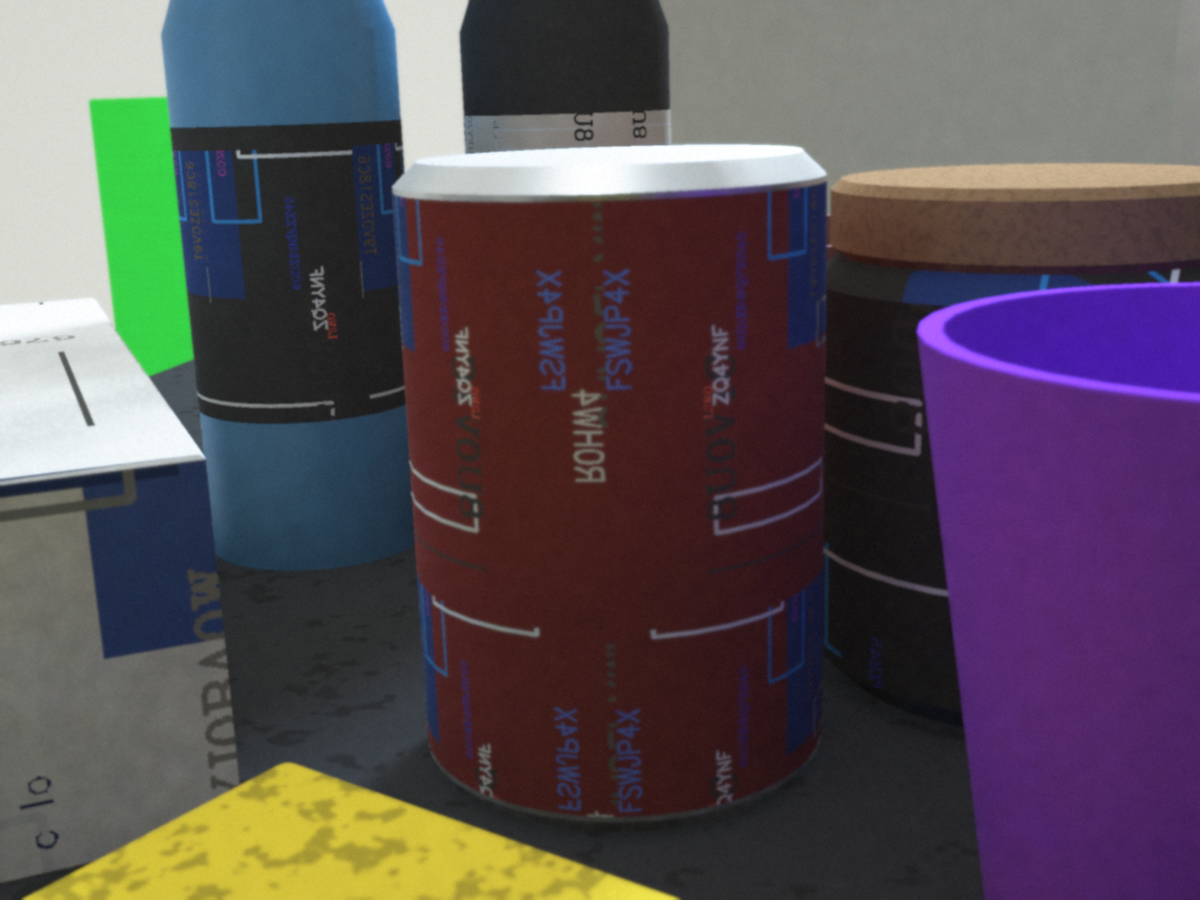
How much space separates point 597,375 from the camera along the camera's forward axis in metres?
0.212

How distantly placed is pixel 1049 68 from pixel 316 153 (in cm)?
395.7

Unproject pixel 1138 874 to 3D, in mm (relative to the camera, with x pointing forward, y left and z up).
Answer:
(153, -59, -46)

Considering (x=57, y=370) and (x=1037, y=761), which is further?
(x=57, y=370)

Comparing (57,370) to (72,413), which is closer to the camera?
(72,413)

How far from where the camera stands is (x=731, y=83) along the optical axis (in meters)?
4.882

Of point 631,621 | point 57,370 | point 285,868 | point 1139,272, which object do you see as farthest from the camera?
point 57,370

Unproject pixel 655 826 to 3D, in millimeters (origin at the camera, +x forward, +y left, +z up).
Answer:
(234, -9, -63)

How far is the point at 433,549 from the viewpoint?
0.238 metres

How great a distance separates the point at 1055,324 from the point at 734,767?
0.089 meters

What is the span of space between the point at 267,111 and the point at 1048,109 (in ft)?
12.999

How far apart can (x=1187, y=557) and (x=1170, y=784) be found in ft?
0.087

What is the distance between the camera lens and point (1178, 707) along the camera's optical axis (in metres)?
0.143

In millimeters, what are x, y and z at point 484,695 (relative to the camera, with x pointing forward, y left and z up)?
(234, 19, -41)

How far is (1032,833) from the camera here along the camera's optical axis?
16.4 centimetres

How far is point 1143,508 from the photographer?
0.452ft

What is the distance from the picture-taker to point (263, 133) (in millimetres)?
344

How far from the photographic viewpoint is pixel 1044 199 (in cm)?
23.9

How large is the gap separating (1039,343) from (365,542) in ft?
0.723

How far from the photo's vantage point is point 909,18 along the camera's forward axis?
426.7 cm

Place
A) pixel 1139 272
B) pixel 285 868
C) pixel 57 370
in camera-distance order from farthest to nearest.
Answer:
pixel 57 370, pixel 1139 272, pixel 285 868

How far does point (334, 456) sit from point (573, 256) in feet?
0.570

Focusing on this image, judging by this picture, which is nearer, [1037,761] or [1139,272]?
[1037,761]
